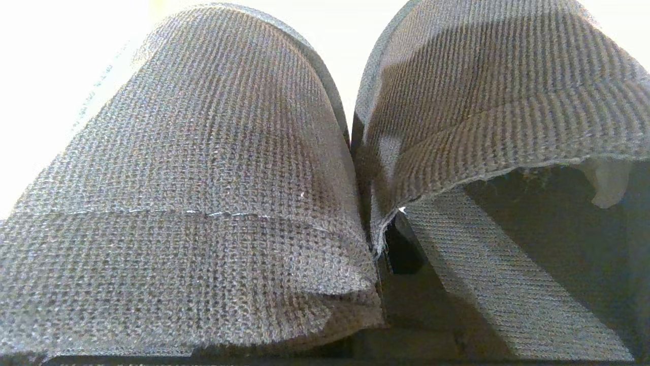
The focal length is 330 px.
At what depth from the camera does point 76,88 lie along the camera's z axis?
48.1 cm

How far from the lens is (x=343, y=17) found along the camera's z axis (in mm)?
430

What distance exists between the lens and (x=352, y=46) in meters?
0.424

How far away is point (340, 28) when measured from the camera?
1.409 feet
